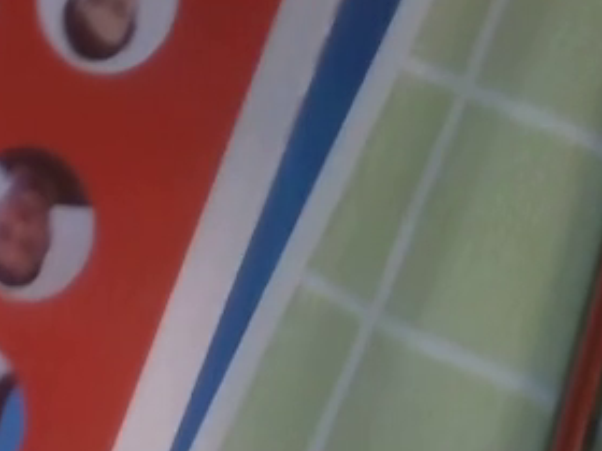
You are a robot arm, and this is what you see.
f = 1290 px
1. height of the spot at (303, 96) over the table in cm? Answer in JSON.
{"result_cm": 1.6}
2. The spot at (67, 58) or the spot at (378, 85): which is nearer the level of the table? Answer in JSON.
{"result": "spot at (378, 85)"}
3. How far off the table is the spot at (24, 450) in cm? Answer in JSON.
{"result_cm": 2.8}
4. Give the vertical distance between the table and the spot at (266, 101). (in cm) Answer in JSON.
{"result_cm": 2.2}
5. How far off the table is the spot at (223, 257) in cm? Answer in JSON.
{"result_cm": 1.8}
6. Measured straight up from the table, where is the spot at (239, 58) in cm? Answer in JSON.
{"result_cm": 2.6}
